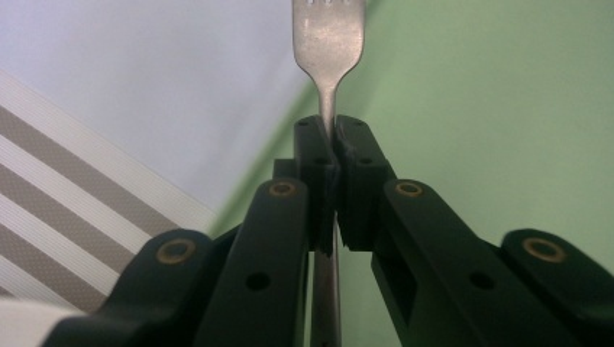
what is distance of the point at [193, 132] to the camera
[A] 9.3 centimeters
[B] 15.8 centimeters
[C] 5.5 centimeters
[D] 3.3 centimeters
[B]
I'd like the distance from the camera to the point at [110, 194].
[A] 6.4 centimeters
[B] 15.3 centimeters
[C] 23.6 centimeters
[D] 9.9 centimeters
[B]
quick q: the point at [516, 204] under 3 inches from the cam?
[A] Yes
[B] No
[B]
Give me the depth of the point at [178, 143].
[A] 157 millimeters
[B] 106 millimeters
[A]
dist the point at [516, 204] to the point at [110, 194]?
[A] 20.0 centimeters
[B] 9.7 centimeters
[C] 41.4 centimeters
[A]
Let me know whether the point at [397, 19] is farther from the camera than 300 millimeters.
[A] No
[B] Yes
[A]
